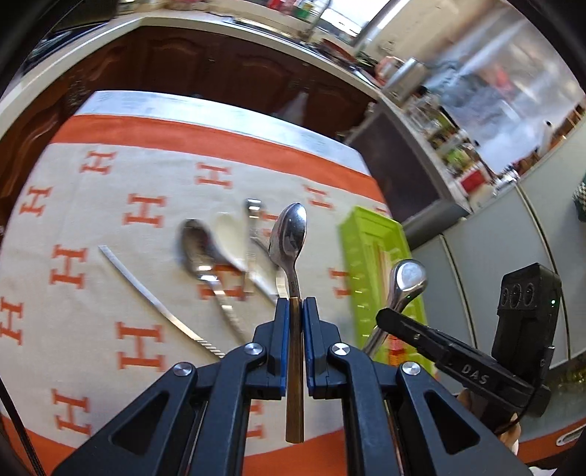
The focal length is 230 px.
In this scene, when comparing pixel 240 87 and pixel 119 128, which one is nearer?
pixel 119 128

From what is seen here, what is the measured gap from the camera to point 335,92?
2.863 feet

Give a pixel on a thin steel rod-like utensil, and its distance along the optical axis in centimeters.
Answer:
(152,297), 18.5 centimeters

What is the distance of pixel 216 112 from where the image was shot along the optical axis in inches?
14.86

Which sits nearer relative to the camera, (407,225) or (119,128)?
(119,128)

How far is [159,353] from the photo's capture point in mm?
163

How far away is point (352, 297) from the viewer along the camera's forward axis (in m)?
0.308

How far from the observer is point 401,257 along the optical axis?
370mm

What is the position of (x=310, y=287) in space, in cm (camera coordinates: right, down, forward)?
(2.3, 6.2, 28.4)

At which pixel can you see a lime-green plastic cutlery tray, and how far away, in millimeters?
(361, 252), 309 millimeters

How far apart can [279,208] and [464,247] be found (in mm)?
635

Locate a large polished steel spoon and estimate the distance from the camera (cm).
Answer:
(406, 280), 18.7 cm

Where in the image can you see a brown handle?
(294, 367)

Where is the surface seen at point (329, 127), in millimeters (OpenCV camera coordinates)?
(186, -563, 1056)

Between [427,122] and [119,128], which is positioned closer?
[119,128]

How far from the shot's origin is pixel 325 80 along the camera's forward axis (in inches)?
31.93

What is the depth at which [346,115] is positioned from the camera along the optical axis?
3.271 feet

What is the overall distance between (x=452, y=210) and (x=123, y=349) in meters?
0.878

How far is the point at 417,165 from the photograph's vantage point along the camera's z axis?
747 mm

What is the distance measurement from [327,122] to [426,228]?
690 mm

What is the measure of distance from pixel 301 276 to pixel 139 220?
0.208m
